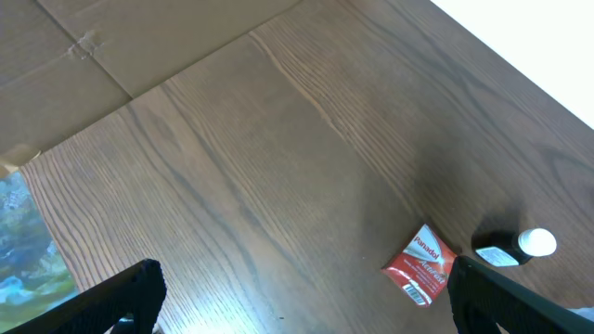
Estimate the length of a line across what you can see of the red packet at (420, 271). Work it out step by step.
Physical span: about 8.4 cm
Edge pixels: (403, 289), (445, 245)
Apparent span = sqrt((445 - 403)^2 + (289 - 245)^2) = 61 px
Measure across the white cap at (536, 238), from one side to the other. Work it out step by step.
Physical span: about 3.1 cm
Edge pixels: (535, 228), (539, 256)
Apparent span = sqrt((539 - 535)^2 + (256 - 228)^2) = 28 px
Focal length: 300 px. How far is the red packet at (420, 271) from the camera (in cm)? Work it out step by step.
Depth = focal length * physical span / apparent span = 300 * 8.4 / 61 = 41.3 cm
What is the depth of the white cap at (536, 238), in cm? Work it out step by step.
Depth = focal length * physical span / apparent span = 300 * 3.1 / 28 = 33.2 cm
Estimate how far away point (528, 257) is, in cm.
35.3
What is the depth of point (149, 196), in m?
0.471
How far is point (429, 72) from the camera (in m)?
0.554
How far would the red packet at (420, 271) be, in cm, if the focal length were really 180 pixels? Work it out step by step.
Depth = focal length * physical span / apparent span = 180 * 8.4 / 61 = 24.8 cm
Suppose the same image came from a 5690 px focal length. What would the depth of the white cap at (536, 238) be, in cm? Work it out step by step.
Depth = focal length * physical span / apparent span = 5690 * 3.1 / 28 = 630.0 cm
